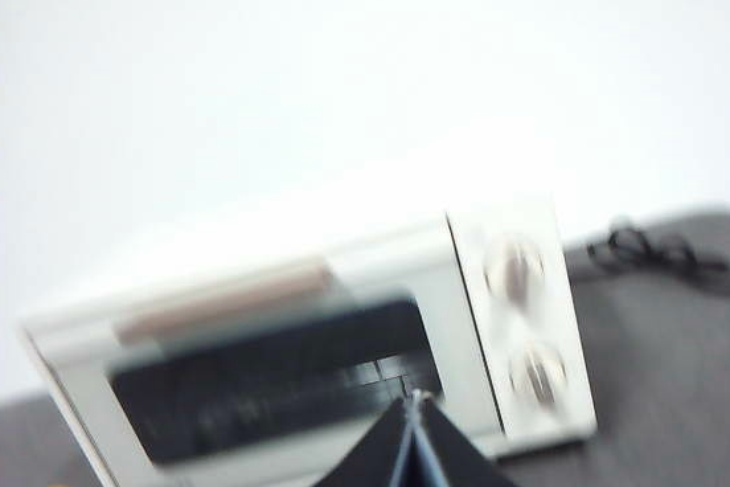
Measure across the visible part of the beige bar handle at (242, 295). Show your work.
Actual size ≈ 14.6 cm
Edges: (116, 331), (330, 271)
Size in the image = √((330 − 116)² + (331 − 271)²) = 222 px
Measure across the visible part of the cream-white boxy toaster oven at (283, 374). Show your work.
Actual size ≈ 36.2 cm
Edges: (67, 422), (572, 311)
Size in the image = √((572 − 67)² + (422 − 311)²) = 517 px
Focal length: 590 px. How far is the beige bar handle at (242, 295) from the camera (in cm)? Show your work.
Depth = focal length × actual size / size in the image = 590 × 14.6 / 222 = 38.8 cm
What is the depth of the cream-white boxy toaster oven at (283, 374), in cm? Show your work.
Depth = focal length × actual size / size in the image = 590 × 36.2 / 517 = 41.3 cm
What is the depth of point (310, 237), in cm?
39.4
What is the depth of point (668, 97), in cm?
79.0
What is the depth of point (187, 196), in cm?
79.4
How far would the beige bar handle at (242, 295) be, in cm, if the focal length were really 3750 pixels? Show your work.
Depth = focal length × actual size / size in the image = 3750 × 14.6 / 222 = 246.6 cm
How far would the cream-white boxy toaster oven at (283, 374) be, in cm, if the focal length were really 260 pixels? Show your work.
Depth = focal length × actual size / size in the image = 260 × 36.2 / 517 = 18.2 cm
